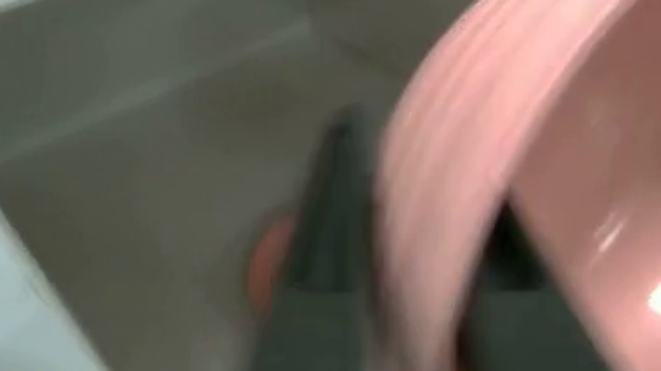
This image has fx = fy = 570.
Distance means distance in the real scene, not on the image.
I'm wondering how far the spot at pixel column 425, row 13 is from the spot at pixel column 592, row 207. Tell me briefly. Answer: approx 0.406 meters
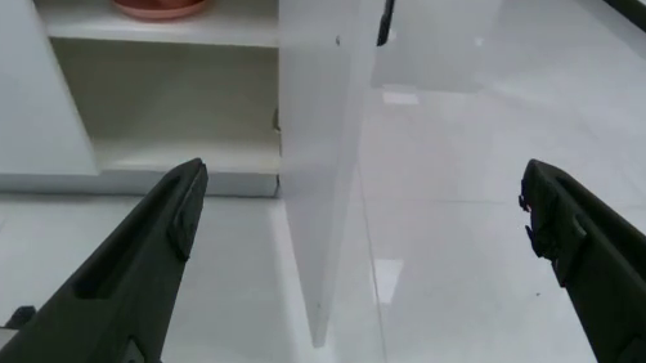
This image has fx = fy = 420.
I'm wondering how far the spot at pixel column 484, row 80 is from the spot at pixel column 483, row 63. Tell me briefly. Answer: approx 0.097 meters
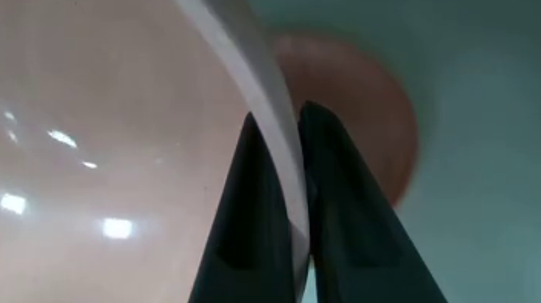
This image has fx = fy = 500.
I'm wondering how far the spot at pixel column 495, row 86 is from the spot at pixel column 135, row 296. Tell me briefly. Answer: approx 0.216 meters
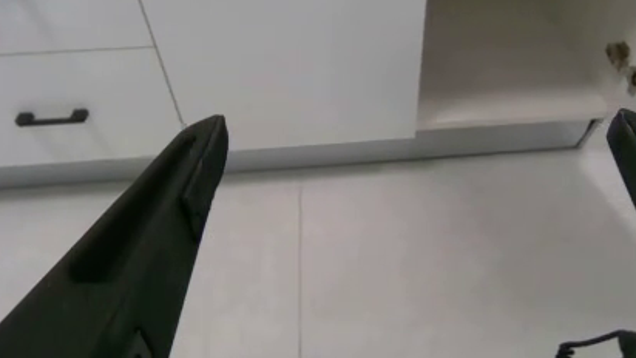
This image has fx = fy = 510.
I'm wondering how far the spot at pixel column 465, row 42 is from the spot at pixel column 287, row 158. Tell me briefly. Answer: approx 0.429 meters
